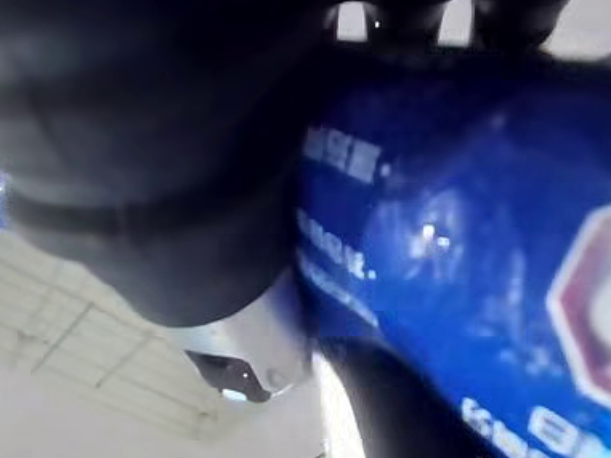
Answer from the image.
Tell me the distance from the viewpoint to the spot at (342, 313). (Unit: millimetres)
roughly 84 mm
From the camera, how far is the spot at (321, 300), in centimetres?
roughly 8.7 cm
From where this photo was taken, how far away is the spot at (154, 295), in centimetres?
roughly 7.4 cm
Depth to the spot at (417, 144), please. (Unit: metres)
roughly 0.066 m
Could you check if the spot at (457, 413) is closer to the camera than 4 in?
yes
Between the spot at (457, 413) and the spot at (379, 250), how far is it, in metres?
roughly 0.026 m
